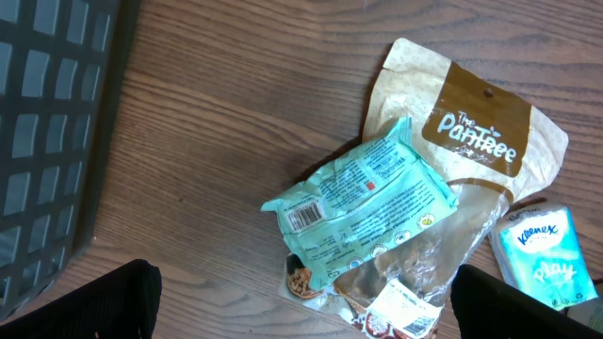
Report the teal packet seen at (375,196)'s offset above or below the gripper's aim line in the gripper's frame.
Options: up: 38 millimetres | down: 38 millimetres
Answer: down: 38 millimetres
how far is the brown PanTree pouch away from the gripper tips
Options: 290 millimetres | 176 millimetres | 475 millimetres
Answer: 176 millimetres
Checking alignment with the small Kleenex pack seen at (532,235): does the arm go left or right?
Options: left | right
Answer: right
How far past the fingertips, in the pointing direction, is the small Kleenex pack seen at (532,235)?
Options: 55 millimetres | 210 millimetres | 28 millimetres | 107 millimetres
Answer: 107 millimetres
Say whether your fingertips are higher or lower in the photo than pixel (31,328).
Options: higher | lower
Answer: higher
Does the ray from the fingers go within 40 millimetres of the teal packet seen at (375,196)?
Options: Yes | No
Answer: No
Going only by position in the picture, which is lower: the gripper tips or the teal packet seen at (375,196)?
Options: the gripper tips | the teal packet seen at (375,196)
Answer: the gripper tips
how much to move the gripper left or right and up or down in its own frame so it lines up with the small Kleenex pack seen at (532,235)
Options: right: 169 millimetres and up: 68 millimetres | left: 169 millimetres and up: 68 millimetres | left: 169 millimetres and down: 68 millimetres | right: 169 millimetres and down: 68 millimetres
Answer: right: 169 millimetres and down: 68 millimetres
